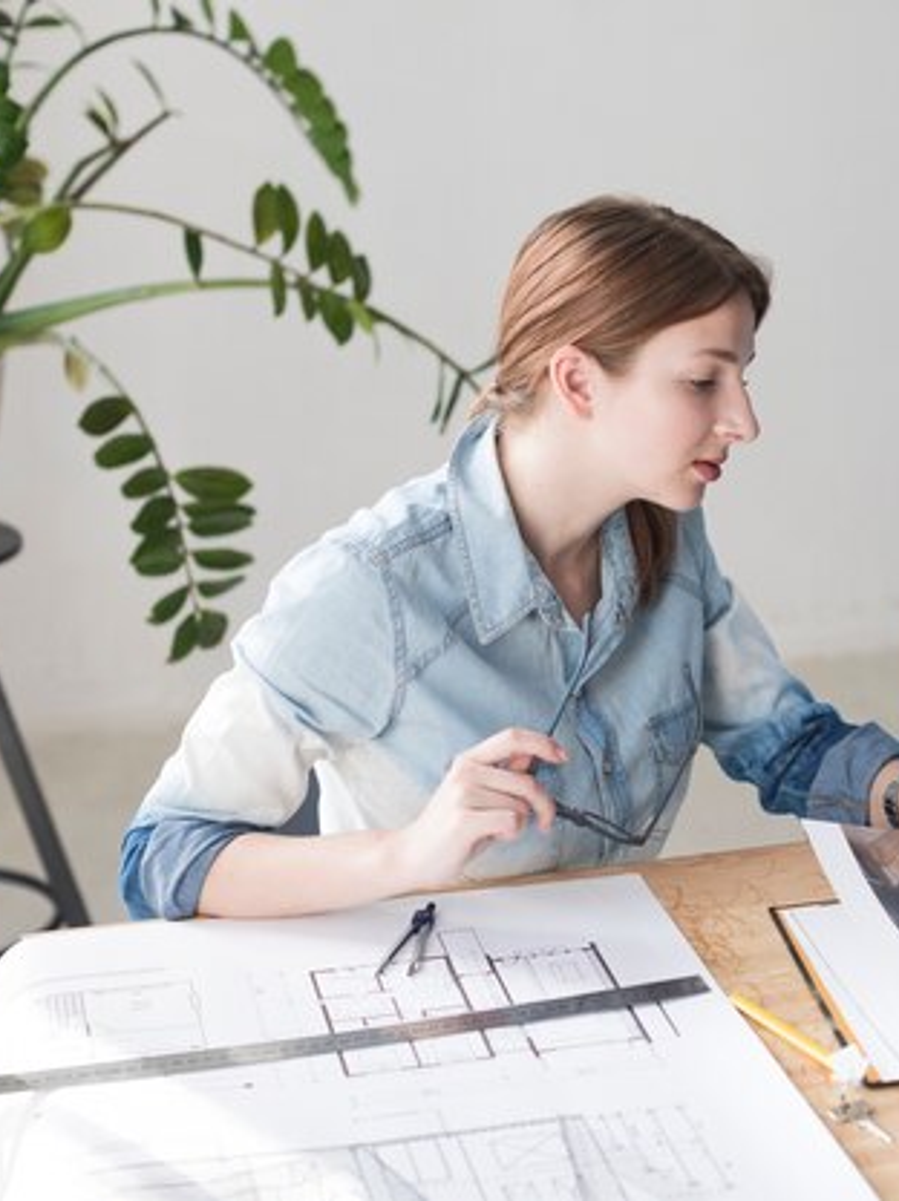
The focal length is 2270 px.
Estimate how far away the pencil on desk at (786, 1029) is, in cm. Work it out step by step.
Endpoints: (730, 998), (833, 1063)
Physical size: about 7.6 cm
Size in the image = sqrt((833 - 730)^2 + (1063 - 998)^2) = 122 px
Depth = focal length * physical size / size in the image = 2270 * 7.6 / 122 = 141.4 cm
